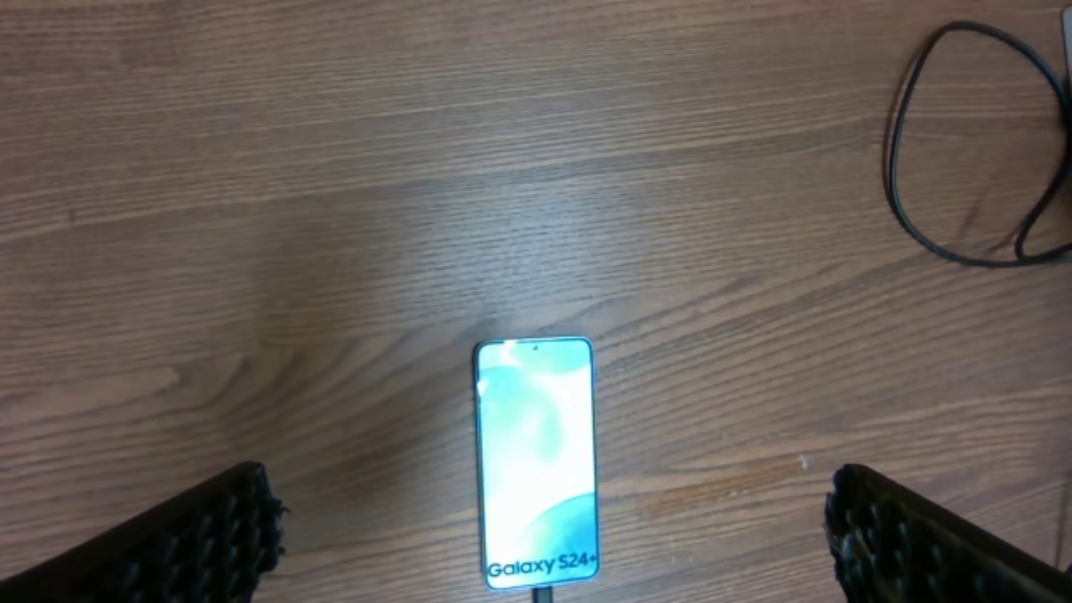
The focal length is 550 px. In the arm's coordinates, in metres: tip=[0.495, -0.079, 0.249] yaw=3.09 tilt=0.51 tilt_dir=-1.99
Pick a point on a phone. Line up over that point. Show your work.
Phone: pixel (533, 371)
Going straight down, the gripper lands at: (453, 363)
Gap right in the image ≈ 0.048 m
Gap up in the image ≈ -0.005 m
Image right, in the arm's axes = (cos(yaw), sin(yaw)) = (cos(3.09), sin(3.09)) = (-0.999, 0.052)
Image up, in the arm's axes = (-sin(yaw), cos(yaw)) = (-0.052, -0.999)
Move = gap right × image right + gap up × image up = 0.048 × (-0.999, 0.052) + (-0.005) × (-0.052, -0.999) = (-0.048, 0.007) m
New position = tip + move = (0.495, -0.079) + (-0.048, 0.007) = (0.447, -0.072) m
Length of the move = √((-0.048)² + 0.007²) = 0.049 m
Already lined up (within 0.02 m)? 0.049 ≥ 0.02, so no
